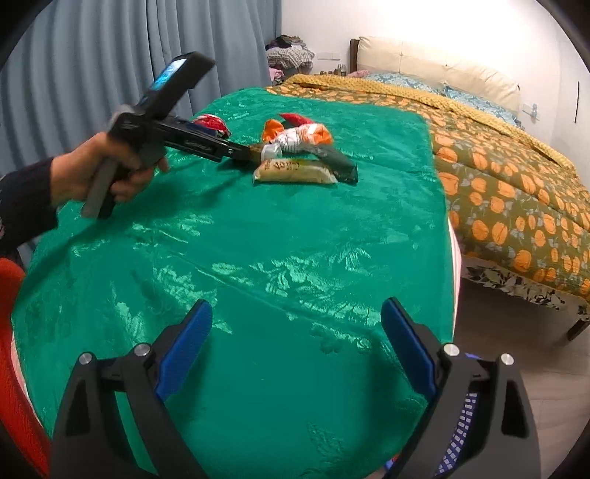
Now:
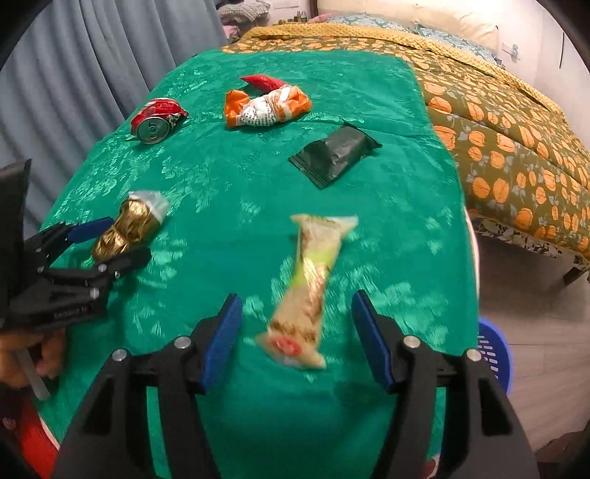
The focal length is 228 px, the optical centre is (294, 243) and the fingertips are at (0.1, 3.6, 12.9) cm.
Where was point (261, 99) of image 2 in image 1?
[293, 130]
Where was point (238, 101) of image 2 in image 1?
[274, 129]
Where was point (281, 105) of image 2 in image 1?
[308, 137]
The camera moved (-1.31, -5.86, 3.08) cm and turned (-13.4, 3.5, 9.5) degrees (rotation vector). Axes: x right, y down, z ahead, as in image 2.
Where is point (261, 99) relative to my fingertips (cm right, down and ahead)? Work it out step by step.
Match in image 1: (293, 130)
Lens distortion: too large to triangulate
Depth ≈ 23.2 cm
Right of the camera ≈ -3.9 cm
Down from the camera ≈ -17.3 cm
Offset = (right, down, depth) - fingertips = (-3.9, -17.3, 23.2) - (0.1, 3.6, 12.9) = (-4.0, -20.9, 10.3) cm
Is that point where the fingertips would close? no
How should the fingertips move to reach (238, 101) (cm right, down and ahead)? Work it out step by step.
Match in image 1: (274, 129)
Lens distortion: too large to triangulate
Depth ≈ 23.8 cm
Right of the camera ≈ -7.0 cm
Down from the camera ≈ -17.7 cm
Offset = (right, down, depth) - fingertips = (-7.0, -17.7, 23.8) - (0.1, 3.6, 12.9) = (-7.1, -21.3, 10.9) cm
Is that point where the fingertips would close? no
